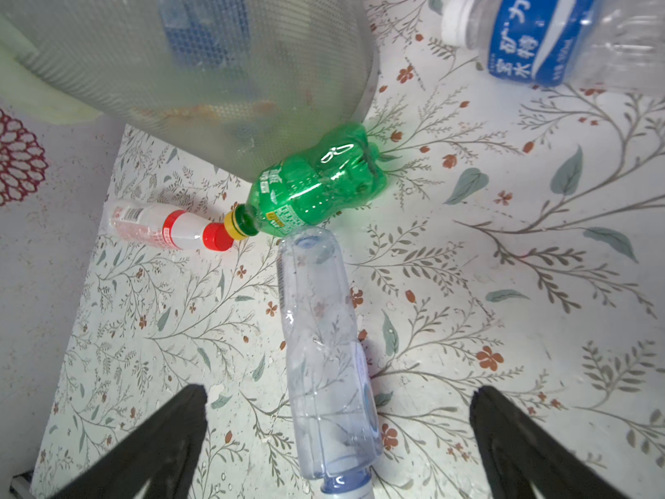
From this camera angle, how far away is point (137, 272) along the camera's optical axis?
1.460ft

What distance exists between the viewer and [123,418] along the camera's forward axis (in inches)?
14.84

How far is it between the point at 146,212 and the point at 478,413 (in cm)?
39.5

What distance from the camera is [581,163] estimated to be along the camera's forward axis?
0.175 metres

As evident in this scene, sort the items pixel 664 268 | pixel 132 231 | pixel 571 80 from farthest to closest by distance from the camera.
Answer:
pixel 132 231, pixel 571 80, pixel 664 268

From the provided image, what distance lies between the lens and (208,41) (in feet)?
0.566

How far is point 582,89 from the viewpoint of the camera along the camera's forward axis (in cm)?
18.4

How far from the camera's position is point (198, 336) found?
1.099ft

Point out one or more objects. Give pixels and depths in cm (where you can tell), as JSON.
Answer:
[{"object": "clear bottle", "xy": [325, 345]}, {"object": "table", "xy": [549, 302], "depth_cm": 16.9}]

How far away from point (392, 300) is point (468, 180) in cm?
10.4

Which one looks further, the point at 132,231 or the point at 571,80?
the point at 132,231

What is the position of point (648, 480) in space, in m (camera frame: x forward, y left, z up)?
(0.134, -0.156, -0.106)

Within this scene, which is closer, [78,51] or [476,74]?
[78,51]

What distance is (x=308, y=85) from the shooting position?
0.221 meters

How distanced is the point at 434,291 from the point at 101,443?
47.8 cm

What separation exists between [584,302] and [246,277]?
28.9cm

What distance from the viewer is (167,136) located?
8.86 inches

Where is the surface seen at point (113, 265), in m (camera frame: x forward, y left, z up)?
(0.492, 0.375, -0.025)
